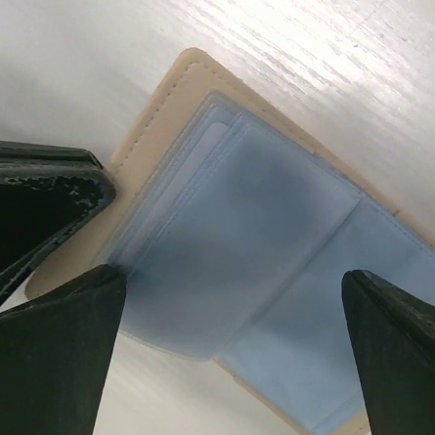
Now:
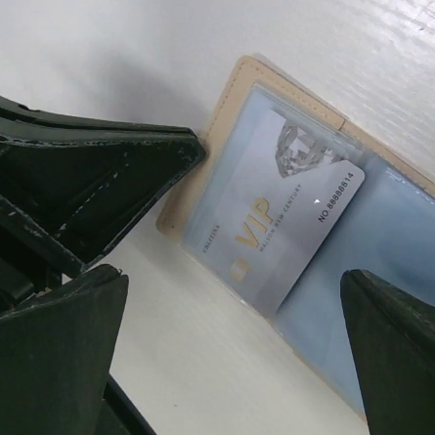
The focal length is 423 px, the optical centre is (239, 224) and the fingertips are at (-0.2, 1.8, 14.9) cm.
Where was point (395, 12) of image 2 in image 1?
[329, 23]
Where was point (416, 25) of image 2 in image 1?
[351, 41]
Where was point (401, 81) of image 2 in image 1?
[339, 97]
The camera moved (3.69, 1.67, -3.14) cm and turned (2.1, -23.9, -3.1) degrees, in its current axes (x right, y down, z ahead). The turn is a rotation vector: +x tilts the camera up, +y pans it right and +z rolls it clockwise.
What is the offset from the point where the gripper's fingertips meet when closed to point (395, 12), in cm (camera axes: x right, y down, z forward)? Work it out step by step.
In image 1: (329, 23)
Lens distortion: small
Corrected for the turn = (329, 23) rotated by (-2.1, 23.9, 3.1) degrees = (555, 13)
Disparity in x = 555 − 395 = 160 px
Pixels from centre = 555 − 239 = 316 px
Depth = (focal length × move right − pixels from centre × move ahead) ÷ disparity = (423 × 3.69 − 316 × (-3.14)) ÷ 160 = (1560.87 − (-992.24)) ÷ 160 = 2553.11 ÷ 160 = 16.0 cm
Right of the camera = (x − centre x) × depth ÷ focal length = (395 − 239) × 16.0 ÷ 423 = 5.9 cm
Down from the camera = (y − centre y) × depth ÷ focal length = (12 − 224) × 16.0 ÷ 423 = -8.0 cm
Offset = (right, down, depth) − fingertips = (5.9, -8.0, 16.0) − (-0.2, 1.8, 14.9) = (6.1, -9.8, 1.1) cm
Between the fingers? no
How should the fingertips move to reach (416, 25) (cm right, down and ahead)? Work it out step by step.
In image 1: (351, 41)
Lens distortion: small
Corrected for the turn = (351, 41) rotated by (-2.1, 23.9, 3.1) degrees = (587, 31)
Disparity in x = 587 − 416 = 171 px
Pixels from centre = 587 − 239 = 348 px
Depth = (focal length × move right − pixels from centre × move ahead) ÷ disparity = (423 × 3.69 − 348 × (-3.14)) ÷ 171 = (1560.87 − (-1092.72)) ÷ 171 = 2653.59 ÷ 171 = 15.5 cm
Right of the camera = (x − centre x) × depth ÷ focal length = (416 − 239) × 15.5 ÷ 423 = 6.5 cm
Down from the camera = (y − centre y) × depth ÷ focal length = (25 − 224) × 15.5 ÷ 423 = -7.3 cm
Offset = (right, down, depth) − fingertips = (6.5, -7.3, 15.5) − (-0.2, 1.8, 14.9) = (6.7, -9.1, 0.6) cm
Between the fingers? no
